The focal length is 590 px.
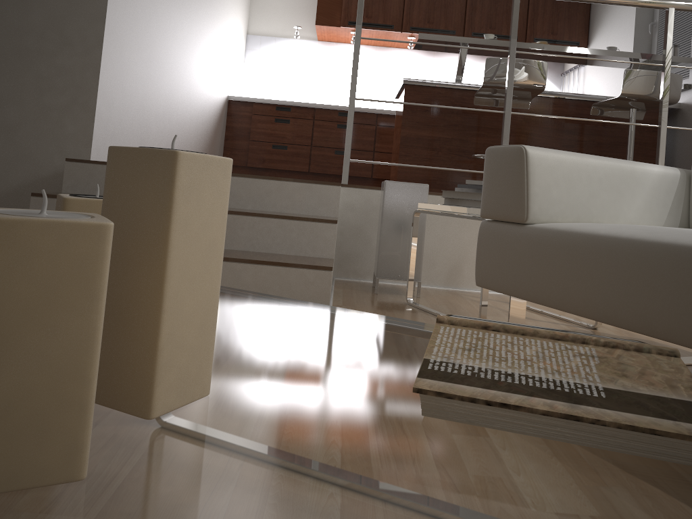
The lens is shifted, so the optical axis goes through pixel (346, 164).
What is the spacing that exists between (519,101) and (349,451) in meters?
3.74

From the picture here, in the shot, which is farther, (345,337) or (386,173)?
(386,173)

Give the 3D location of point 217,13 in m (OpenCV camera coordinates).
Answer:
(-1.10, -1.30, 5.09)

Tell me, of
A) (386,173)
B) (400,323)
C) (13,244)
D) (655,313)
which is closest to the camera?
(13,244)

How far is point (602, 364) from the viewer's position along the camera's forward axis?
1.54 ft

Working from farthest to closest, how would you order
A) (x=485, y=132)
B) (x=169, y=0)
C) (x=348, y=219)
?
1. (x=485, y=132)
2. (x=169, y=0)
3. (x=348, y=219)

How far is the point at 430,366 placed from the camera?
1.47 feet

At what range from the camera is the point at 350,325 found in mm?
734

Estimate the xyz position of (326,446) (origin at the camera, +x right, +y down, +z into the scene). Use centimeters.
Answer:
(-1, 18, 38)

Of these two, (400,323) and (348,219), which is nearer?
(400,323)

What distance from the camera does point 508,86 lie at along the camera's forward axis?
286 centimetres

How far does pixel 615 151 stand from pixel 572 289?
3137 millimetres

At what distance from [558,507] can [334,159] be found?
548 cm

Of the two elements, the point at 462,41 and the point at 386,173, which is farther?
the point at 386,173

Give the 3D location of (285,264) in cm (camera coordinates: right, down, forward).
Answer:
(-21, 35, 206)

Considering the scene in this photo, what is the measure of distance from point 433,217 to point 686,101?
2.39 meters

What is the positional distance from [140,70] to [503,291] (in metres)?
2.58

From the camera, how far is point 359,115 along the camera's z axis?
582 centimetres

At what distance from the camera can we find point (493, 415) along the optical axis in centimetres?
41

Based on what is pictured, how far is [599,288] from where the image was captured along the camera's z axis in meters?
1.25

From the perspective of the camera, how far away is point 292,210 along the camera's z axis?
257cm

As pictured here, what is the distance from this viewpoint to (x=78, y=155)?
2.82m

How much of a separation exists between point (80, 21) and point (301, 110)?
309 centimetres
